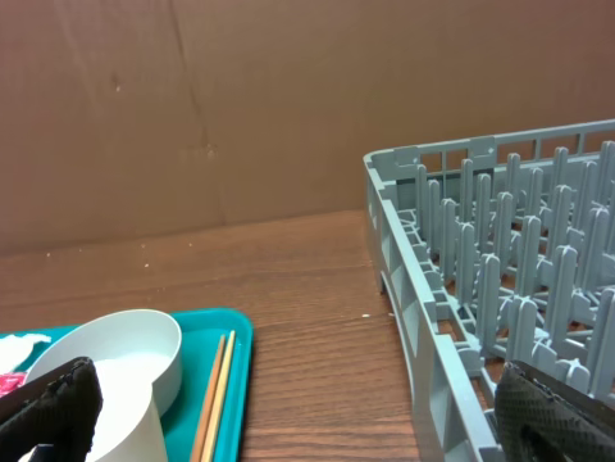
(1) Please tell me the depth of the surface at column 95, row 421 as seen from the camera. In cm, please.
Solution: Its depth is about 9.4 centimeters.
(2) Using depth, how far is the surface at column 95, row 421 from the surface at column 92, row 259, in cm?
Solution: Roughly 57.6 centimeters in a straight line.
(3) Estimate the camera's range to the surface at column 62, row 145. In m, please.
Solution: That's 0.590 meters.
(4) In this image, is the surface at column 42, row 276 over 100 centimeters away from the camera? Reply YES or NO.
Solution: NO.
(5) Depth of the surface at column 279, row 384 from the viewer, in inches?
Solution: Roughly 13.3 inches.
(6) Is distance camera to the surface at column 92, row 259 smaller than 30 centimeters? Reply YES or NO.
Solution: NO.
